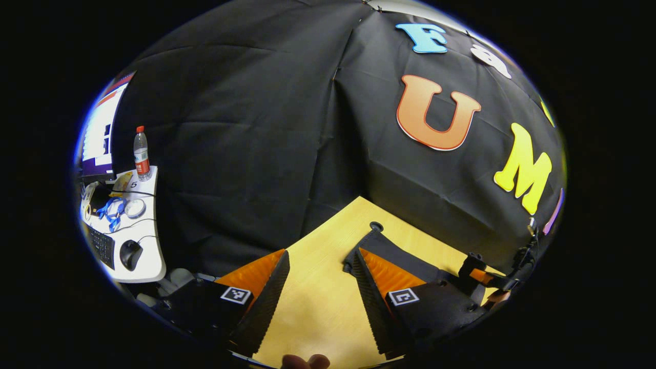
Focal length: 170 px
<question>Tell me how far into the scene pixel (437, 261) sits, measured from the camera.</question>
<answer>Approx. 435 mm.</answer>
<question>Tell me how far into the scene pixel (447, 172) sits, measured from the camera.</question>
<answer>Approx. 452 mm.</answer>
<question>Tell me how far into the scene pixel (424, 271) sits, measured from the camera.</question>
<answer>Approx. 373 mm.</answer>
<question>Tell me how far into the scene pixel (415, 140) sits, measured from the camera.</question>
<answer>Approx. 488 mm.</answer>
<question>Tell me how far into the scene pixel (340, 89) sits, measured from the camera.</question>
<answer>Approx. 558 mm.</answer>
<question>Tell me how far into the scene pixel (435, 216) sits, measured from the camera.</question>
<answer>Approx. 520 mm.</answer>
